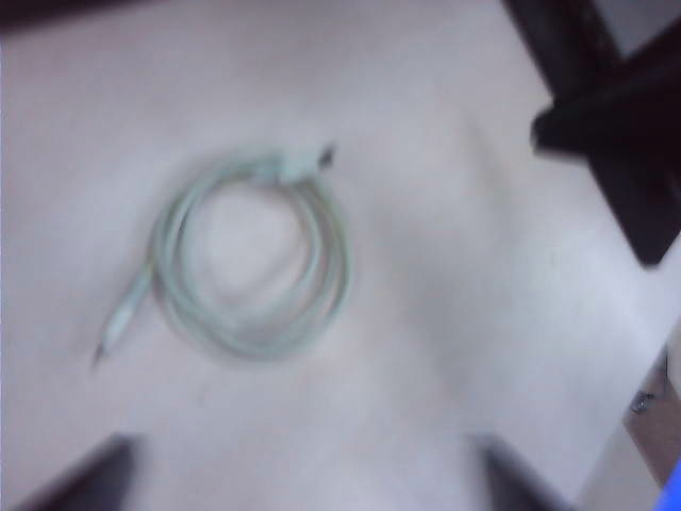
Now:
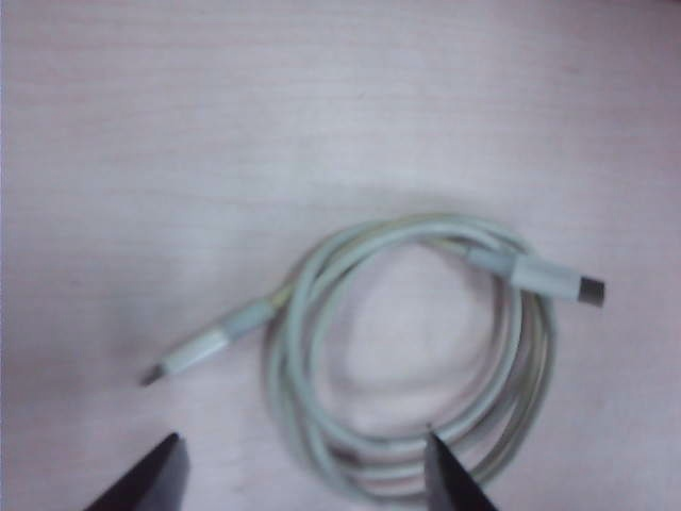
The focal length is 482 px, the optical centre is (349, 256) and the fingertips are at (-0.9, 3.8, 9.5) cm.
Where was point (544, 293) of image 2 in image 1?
[299, 177]
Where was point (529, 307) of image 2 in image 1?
[306, 194]
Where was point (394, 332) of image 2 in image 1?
[239, 254]
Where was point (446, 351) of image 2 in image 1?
[277, 246]
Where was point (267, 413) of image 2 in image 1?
[183, 342]
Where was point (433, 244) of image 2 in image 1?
[227, 190]
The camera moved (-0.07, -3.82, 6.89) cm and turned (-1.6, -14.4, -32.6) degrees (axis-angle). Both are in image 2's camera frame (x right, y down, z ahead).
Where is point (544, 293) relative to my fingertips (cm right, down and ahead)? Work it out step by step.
Same point in image 1: (299, 177)
Lens distortion: small
Without the rotation = (299, 177) rotated by (1.6, 14.4, 32.6) degrees = (470, 182)
Shift in y = 182 - 293 = -111 px
Pixels from centre = 182 - 256 = -74 px
Depth = (focal length * move down - pixels from centre * move ahead) / shift = (482 * (-3.82) - (-74) * 6.89) / (-111) = (-1841.24 - (-509.86)) / (-111) = -1331.38 / (-111) = 12.0 cm
Right of the camera = (x - centre x) * depth / focal length = (544 - 349) * 12.0 / 482 = 4.9 cm
Down from the camera = (y - centre y) * depth / focal length = (293 - 256) * 12.0 / 482 = 0.9 cm
Offset = (right, down, depth) - fingertips = (4.9, 0.9, 12.0) - (-0.9, 3.8, 9.5) = (5.8, -2.9, 2.5) cm
Is that point where the fingertips would close? no
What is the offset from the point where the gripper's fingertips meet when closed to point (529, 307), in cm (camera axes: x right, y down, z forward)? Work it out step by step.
Same point in image 1: (306, 194)
Lens distortion: small
Without the rotation = (306, 194) rotated by (1.6, 14.4, 32.6) degrees = (467, 200)
Shift in y = 200 - 307 = -107 px
Pixels from centre = 200 - 256 = -56 px
Depth = (focal length * move down - pixels from centre * move ahead) / shift = (482 * (-3.82) - (-56) * 6.89) / (-107) = (-1841.24 - (-385.84)) / (-107) = -1455.4 / (-107) = 13.6 cm
Right of the camera = (x - centre x) * depth / focal length = (529 - 349) * 13.6 / 482 = 5.1 cm
Down from the camera = (y - centre y) * depth / focal length = (307 - 256) * 13.6 / 482 = 1.4 cm
Offset = (right, down, depth) - fingertips = (5.1, 1.4, 13.6) - (-0.9, 3.8, 9.5) = (6.0, -2.4, 4.1) cm
Is that point where the fingertips would close? no
